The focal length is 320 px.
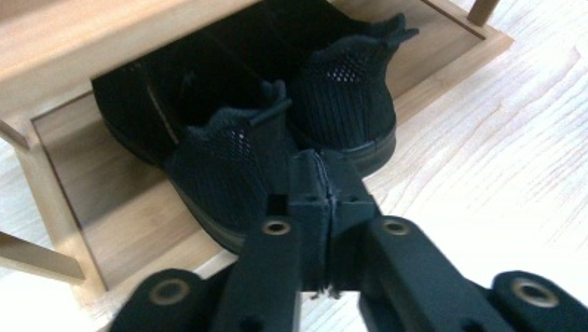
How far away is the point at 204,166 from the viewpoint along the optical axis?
0.575ft

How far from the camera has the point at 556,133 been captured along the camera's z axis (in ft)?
0.97

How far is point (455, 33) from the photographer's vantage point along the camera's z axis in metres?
0.35

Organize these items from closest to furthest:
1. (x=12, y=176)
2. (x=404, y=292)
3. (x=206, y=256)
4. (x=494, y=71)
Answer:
1. (x=404, y=292)
2. (x=206, y=256)
3. (x=12, y=176)
4. (x=494, y=71)

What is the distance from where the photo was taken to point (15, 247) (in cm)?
16.9

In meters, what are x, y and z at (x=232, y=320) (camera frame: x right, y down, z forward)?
(-0.009, 0.024, 0.049)

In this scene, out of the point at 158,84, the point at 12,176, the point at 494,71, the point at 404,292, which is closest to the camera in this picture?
the point at 404,292

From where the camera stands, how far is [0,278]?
229 millimetres

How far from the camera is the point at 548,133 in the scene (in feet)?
0.97

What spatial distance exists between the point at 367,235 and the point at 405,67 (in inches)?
11.66

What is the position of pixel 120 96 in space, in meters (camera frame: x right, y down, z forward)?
(-0.122, -0.049, 0.222)

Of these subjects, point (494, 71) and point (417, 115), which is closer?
point (417, 115)

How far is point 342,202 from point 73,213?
0.25 m

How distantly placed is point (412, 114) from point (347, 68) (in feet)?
0.48

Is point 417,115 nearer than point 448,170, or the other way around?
point 448,170

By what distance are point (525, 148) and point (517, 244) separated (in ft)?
0.30

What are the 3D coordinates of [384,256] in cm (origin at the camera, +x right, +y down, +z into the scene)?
(1.8, 1.8, 6.4)

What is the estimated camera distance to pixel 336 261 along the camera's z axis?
8.0cm

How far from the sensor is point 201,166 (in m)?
0.18

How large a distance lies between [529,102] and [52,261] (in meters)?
0.41

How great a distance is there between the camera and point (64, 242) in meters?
0.23

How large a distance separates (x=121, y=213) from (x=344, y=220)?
0.740 feet

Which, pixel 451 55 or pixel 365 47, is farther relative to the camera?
pixel 451 55
